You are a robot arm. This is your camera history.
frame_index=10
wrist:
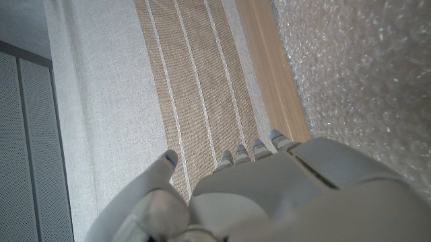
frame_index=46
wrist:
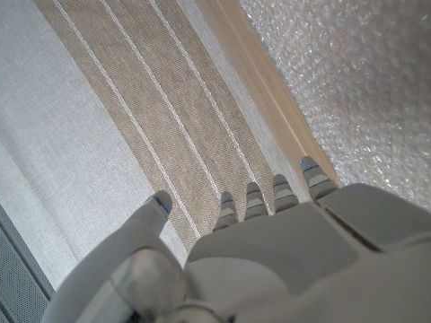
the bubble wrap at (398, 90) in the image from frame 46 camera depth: 0.13 m
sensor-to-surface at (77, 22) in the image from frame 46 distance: 0.58 m
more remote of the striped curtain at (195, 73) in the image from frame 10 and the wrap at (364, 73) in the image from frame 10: The striped curtain
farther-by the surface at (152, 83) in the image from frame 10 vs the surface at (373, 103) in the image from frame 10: 0.46 m
